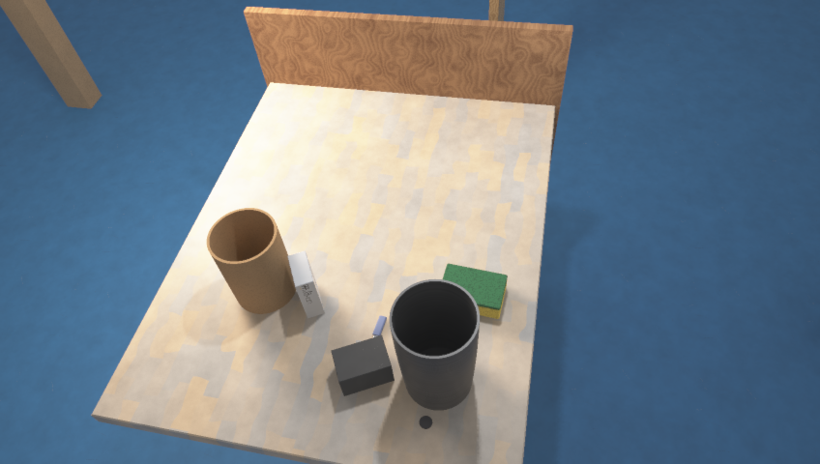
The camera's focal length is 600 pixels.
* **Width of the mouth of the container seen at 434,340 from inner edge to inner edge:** 4.4 inches
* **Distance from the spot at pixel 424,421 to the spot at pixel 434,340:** 4.9 inches
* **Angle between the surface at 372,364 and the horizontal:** 1°
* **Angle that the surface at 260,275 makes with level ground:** 90°
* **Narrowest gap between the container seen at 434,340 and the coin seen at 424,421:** 0.4 inches
